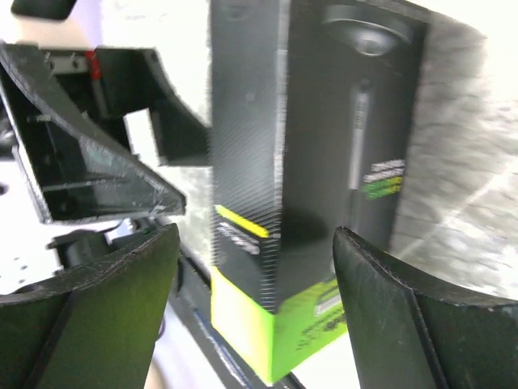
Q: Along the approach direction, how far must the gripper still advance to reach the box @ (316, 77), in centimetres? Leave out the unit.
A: 2.9
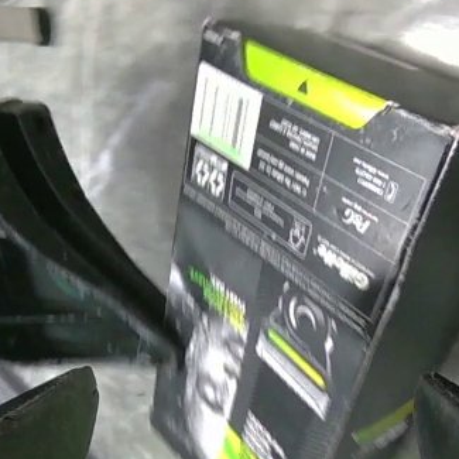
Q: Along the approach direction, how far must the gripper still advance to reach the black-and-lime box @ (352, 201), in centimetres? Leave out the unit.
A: 3.4
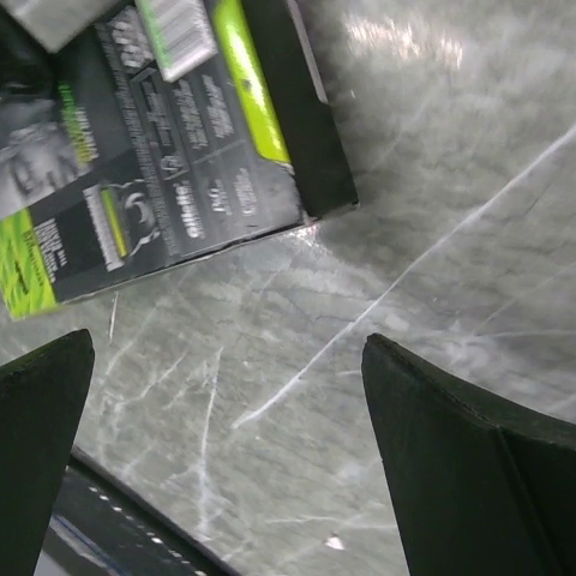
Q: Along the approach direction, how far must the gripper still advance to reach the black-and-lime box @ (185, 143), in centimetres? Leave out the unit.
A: 6.4
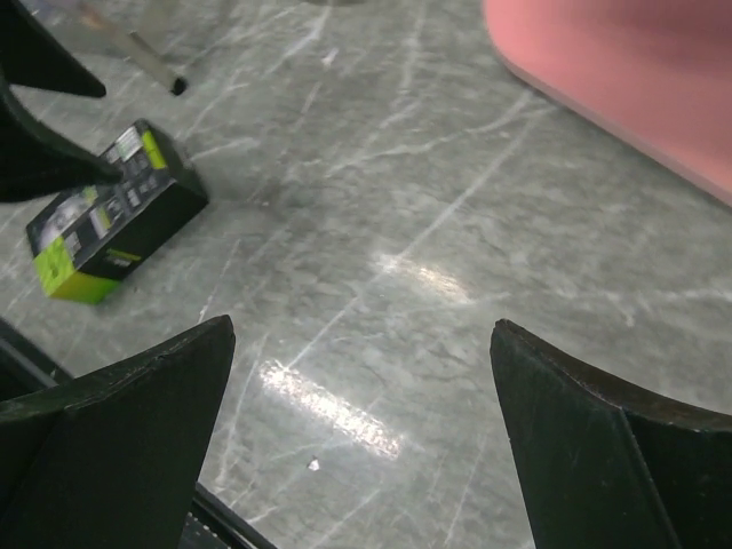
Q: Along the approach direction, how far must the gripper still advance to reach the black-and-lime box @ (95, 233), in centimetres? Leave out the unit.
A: 22.4
